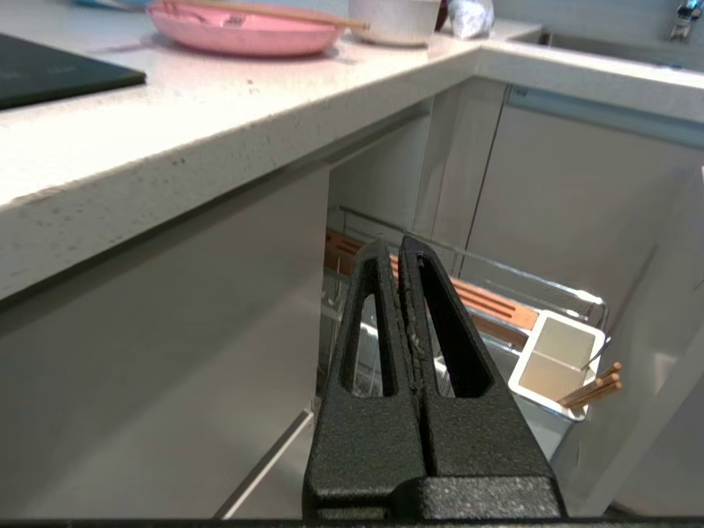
depth of point (587, 507) ... 47.9 cm
range to point (135, 366) ... 31.6 cm
point (44, 27) vs point (500, 57) closest ... point (44, 27)
distance from camera to point (248, 338) ... 43.3 cm
straight-line distance point (248, 338) to point (500, 57) ... 50.2 cm
point (169, 272) z distance from camera ... 31.7 cm
distance camera to point (598, 111) ... 62.5 cm
